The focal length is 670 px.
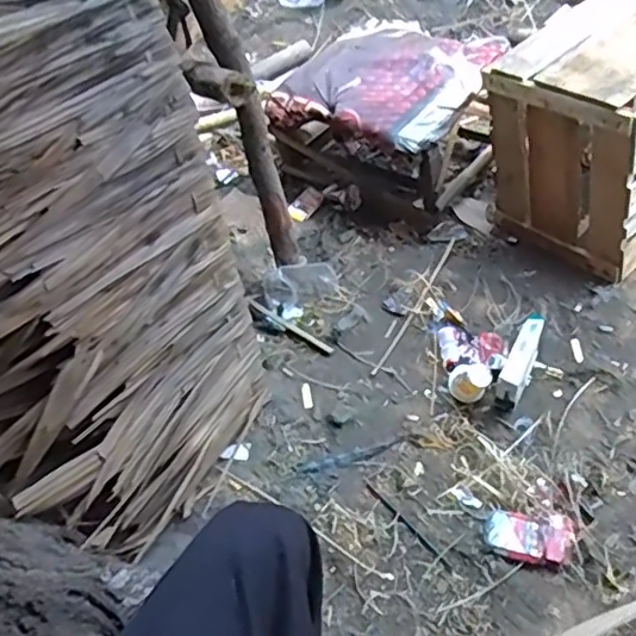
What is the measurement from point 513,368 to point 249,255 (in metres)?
0.68

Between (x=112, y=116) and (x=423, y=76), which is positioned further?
(x=423, y=76)

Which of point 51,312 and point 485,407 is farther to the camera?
point 485,407

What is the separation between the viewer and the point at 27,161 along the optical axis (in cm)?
87.3

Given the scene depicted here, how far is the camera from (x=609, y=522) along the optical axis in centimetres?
107.6

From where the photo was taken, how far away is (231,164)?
185.4 cm

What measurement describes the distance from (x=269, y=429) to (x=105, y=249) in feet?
1.42

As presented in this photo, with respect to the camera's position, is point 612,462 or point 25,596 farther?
point 612,462

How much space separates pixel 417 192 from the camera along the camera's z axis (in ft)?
5.47

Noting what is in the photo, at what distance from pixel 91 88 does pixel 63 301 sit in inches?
11.26

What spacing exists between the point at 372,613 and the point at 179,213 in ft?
2.20

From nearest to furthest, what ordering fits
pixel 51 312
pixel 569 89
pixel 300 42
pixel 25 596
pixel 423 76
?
pixel 25 596, pixel 51 312, pixel 569 89, pixel 423 76, pixel 300 42

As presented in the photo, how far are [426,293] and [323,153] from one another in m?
0.58

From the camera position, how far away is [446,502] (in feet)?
3.72

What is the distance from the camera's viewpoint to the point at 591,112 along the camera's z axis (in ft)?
3.85

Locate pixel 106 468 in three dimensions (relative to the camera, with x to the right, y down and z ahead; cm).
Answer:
(-28.8, 20.6, 94.7)

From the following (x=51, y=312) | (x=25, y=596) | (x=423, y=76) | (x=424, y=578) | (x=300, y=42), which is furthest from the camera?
(x=300, y=42)

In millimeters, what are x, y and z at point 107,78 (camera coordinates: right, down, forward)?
(-283, -325, 924)

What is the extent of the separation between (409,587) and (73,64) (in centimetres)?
88.8

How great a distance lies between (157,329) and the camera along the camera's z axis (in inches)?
40.67

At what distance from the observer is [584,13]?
1.35 metres

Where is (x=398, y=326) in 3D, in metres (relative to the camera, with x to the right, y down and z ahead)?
(0.168, 0.019, 1.378)

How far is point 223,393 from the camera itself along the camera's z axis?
112.2 centimetres
